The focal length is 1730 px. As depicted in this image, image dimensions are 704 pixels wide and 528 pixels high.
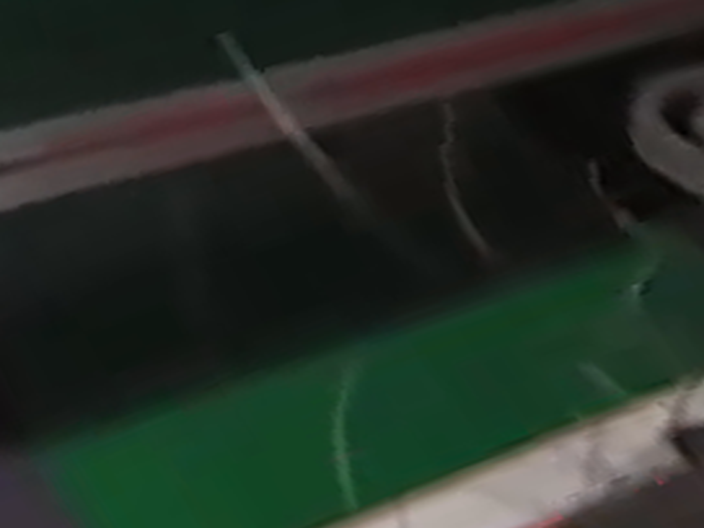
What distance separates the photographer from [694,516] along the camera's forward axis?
85.5 centimetres

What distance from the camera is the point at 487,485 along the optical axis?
877mm

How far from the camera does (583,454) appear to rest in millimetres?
902

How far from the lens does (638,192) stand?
1130 mm

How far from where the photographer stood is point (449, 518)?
84.1 centimetres

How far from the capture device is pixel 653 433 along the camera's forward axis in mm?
908

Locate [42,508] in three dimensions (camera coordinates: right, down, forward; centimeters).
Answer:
(-14.4, 11.4, 80.0)

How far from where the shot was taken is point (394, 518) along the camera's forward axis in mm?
823

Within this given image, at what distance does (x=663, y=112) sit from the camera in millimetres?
1151

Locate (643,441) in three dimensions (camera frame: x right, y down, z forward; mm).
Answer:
(146, 89, 902)

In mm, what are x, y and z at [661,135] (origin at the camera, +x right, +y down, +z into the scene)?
(196, -83, 1135)

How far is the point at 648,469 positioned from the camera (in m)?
0.873
